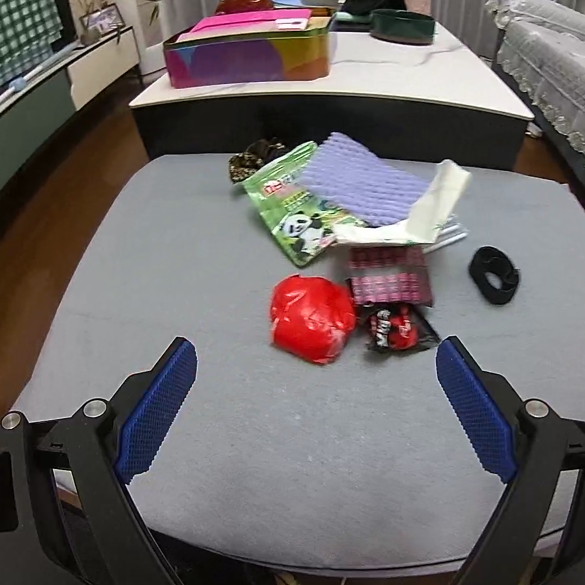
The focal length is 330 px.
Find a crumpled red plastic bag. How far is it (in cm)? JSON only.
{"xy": [312, 318], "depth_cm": 26.5}
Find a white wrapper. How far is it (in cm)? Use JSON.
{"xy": [426, 216], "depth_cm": 28.4}
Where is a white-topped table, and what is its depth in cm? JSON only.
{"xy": [372, 70], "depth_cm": 44.2}
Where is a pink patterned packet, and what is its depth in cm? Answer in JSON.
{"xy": [391, 280], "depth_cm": 27.4}
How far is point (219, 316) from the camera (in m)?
0.298
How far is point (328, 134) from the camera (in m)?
0.430
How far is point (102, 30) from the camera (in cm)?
113.1
